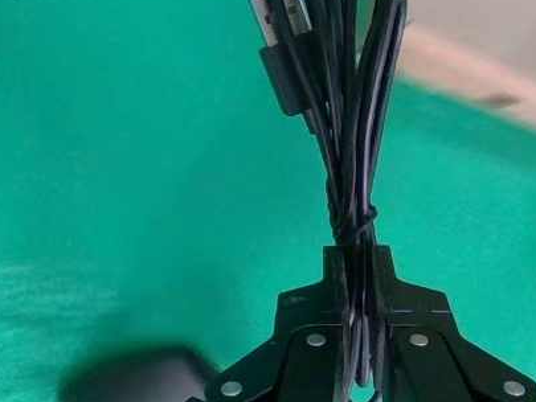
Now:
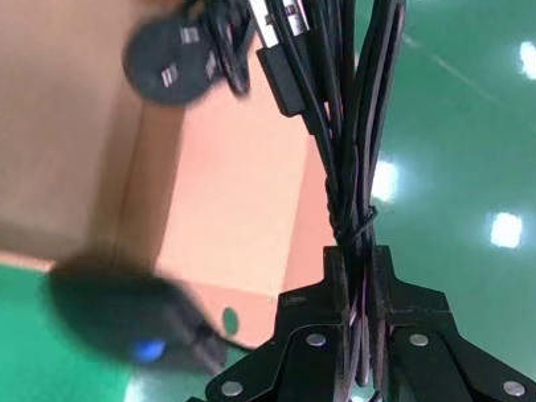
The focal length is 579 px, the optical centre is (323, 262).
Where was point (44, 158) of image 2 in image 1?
out of view
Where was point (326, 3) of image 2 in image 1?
moved
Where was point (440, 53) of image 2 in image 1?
out of view
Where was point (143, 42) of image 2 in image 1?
out of view
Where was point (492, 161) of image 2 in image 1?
out of view
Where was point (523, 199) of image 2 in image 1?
out of view
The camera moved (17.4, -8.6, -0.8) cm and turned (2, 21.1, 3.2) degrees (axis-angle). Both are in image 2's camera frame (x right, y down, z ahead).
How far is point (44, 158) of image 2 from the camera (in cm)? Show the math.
In image 1: out of view, so can't triangulate
Estimated depth: about 38.9 cm
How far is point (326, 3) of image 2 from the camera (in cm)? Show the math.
In image 1: it moved, so can't triangulate
Estimated depth: about 13.5 cm
